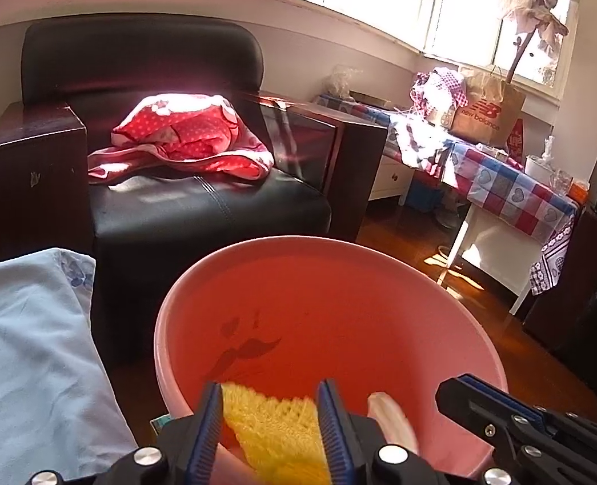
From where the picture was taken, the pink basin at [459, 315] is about 25 centimetres away.
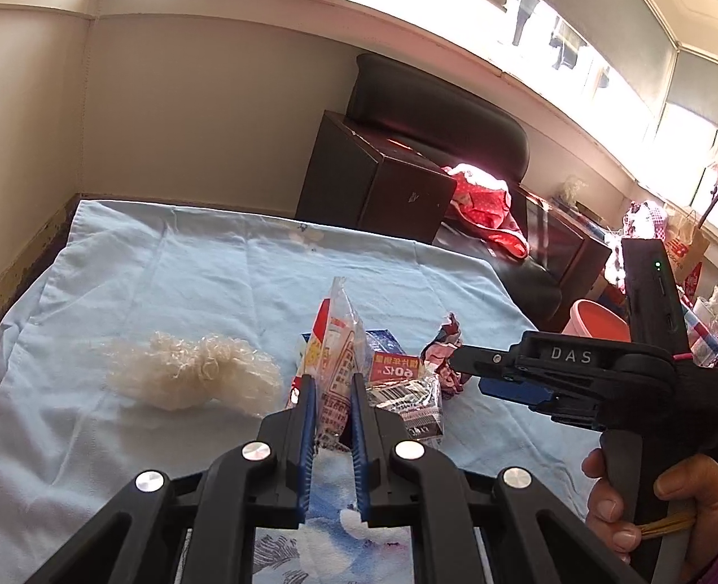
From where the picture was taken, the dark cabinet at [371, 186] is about 67 centimetres away.
